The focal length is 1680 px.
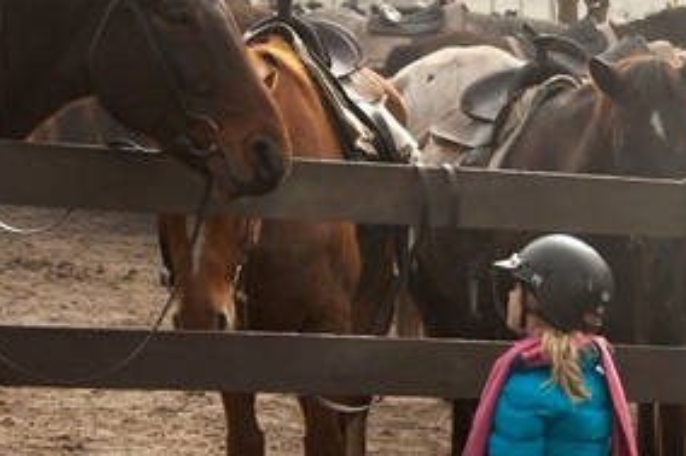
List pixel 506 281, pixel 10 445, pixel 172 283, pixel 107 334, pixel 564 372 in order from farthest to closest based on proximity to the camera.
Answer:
pixel 10 445
pixel 506 281
pixel 172 283
pixel 107 334
pixel 564 372

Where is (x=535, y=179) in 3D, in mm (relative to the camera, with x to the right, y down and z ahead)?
(563, -142, 4927)

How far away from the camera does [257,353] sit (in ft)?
15.1

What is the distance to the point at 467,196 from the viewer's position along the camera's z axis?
486 cm

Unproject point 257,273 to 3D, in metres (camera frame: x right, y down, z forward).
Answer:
(-0.32, 0.17, 6.35)

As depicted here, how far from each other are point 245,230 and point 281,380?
136 cm

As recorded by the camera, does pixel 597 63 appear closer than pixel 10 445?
Yes

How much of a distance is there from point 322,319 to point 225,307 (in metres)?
0.73

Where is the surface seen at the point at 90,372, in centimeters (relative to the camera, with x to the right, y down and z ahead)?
(-67, 38, 445)

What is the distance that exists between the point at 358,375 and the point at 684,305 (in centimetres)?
214

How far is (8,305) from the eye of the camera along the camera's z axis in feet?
39.4

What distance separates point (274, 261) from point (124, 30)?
165 cm

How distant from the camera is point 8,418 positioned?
9.22 m

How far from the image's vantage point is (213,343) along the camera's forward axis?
4.57 m

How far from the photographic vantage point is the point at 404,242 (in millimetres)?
7352

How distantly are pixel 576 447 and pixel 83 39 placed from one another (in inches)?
79.4

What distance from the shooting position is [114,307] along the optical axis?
12343 mm

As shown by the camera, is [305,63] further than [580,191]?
Yes

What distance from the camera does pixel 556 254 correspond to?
3.91 meters

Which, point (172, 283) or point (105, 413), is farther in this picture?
point (105, 413)

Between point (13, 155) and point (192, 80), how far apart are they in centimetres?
65

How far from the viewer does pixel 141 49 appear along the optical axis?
4852 mm

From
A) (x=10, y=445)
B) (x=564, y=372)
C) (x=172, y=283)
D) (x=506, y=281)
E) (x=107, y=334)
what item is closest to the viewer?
(x=564, y=372)
